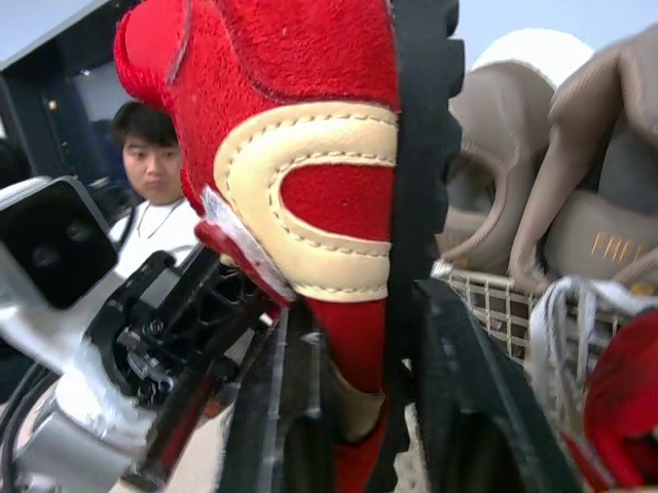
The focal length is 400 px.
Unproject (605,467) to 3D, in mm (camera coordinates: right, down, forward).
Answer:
(94, 74, 132)

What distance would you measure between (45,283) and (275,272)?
0.379 feet

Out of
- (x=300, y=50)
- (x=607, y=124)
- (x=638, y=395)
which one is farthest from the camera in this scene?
(x=607, y=124)

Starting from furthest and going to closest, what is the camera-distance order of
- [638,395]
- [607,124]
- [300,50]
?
[607,124]
[638,395]
[300,50]

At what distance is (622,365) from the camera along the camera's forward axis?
12.7 cm

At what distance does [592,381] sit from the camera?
0.458 ft

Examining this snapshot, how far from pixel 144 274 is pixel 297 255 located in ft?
0.33

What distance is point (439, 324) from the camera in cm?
7.0

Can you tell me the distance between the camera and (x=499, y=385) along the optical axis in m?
0.06

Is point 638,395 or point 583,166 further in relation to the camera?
point 583,166

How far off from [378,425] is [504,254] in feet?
0.48

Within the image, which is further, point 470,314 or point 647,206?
point 647,206

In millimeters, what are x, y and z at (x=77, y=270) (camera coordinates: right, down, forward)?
(-96, 9, 154)

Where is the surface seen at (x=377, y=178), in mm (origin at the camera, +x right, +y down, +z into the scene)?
(8, -11, 67)

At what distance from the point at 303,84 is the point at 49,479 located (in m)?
0.20

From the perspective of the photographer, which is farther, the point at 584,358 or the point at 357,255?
the point at 584,358

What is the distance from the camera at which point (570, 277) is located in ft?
0.58

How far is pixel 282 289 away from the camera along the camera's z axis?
0.08m

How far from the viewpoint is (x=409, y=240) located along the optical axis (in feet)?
0.26

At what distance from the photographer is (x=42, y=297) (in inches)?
5.67

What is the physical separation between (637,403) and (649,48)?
0.352 feet

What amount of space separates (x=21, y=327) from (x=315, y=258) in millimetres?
132

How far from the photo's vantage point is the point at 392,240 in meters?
0.08
